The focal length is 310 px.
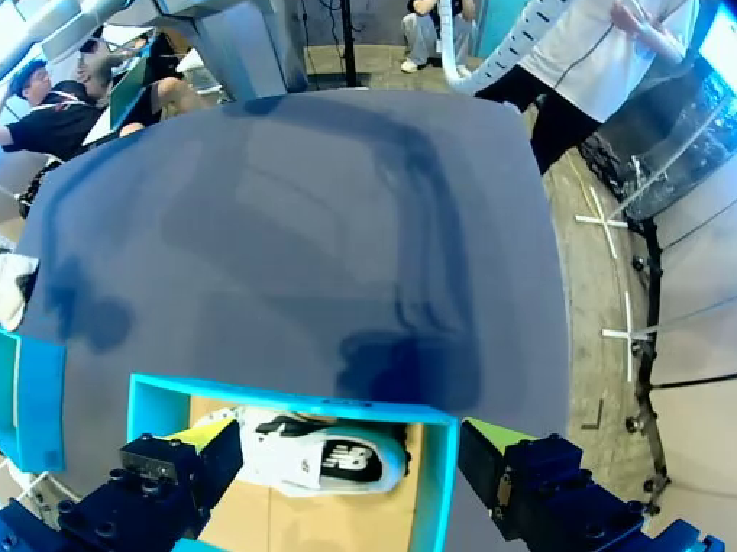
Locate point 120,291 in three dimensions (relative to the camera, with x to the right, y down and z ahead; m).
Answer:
(-0.492, 0.018, 0.464)

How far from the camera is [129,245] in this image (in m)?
0.50

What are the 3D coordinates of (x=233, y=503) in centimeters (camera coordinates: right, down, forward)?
(-20.1, 33.8, 33.3)

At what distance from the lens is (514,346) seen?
0.41 m

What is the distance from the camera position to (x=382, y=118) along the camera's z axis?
57.7cm

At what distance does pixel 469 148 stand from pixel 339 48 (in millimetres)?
2087

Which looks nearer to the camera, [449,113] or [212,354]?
[212,354]

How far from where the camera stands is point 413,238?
1.563 feet

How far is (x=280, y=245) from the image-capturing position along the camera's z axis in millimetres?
480

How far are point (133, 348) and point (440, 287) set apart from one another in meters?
0.54

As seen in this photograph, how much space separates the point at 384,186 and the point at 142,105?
1.48 metres

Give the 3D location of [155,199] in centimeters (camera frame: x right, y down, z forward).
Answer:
(-45.8, -18.1, 53.7)

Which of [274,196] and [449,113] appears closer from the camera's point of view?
[274,196]

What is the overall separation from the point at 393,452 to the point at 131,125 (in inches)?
59.80

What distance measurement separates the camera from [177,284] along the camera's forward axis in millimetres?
463

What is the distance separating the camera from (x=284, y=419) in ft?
1.09

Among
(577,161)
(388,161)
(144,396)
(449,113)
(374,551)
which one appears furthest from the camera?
(577,161)

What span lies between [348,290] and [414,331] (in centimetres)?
11.3

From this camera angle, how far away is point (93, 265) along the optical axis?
19.31 inches

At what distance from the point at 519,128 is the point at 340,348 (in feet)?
1.97

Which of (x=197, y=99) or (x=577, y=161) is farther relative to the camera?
(x=577, y=161)

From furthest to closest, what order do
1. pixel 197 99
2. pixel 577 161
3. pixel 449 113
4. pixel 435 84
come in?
1. pixel 435 84
2. pixel 577 161
3. pixel 197 99
4. pixel 449 113

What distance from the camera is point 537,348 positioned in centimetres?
41.1
